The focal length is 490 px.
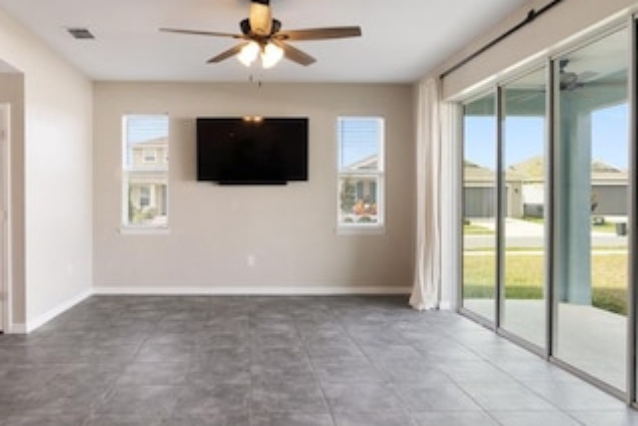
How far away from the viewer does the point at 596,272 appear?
367 centimetres

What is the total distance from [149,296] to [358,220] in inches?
116

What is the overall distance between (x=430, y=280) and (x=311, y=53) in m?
2.88

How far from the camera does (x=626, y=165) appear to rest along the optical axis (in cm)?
320

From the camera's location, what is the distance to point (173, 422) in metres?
2.68

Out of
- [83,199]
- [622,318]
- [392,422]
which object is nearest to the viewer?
[392,422]

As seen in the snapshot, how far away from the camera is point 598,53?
356 cm

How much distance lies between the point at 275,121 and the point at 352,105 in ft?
3.45

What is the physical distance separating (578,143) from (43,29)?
15.0 ft

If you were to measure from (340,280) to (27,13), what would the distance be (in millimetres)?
4639

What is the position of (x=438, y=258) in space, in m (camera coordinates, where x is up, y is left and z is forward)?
(-0.51, -1.30, 5.79)

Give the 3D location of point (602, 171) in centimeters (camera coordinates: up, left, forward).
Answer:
(28, -185, 349)

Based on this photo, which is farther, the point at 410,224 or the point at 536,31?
the point at 410,224

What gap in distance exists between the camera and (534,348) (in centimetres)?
427

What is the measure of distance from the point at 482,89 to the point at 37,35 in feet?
14.4

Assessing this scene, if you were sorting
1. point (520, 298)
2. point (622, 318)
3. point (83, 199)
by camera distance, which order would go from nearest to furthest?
point (622, 318) → point (520, 298) → point (83, 199)

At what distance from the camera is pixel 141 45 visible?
15.2 feet

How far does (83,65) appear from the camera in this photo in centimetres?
530

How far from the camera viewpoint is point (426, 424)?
283 cm

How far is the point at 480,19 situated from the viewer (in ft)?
14.2

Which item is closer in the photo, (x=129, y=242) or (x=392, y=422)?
(x=392, y=422)

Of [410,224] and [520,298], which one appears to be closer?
[520,298]

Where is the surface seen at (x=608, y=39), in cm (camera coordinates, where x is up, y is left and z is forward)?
(115, -186, 343)
